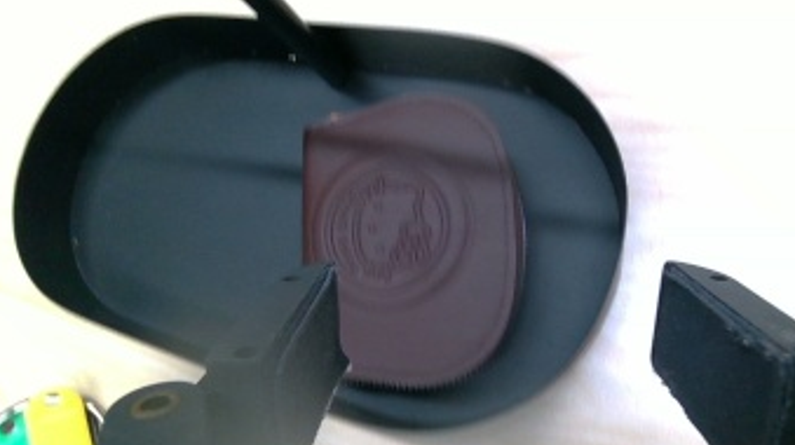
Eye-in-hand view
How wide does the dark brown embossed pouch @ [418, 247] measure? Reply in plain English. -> 84 mm wide.
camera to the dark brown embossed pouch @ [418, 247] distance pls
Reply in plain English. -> Roughly 183 mm.
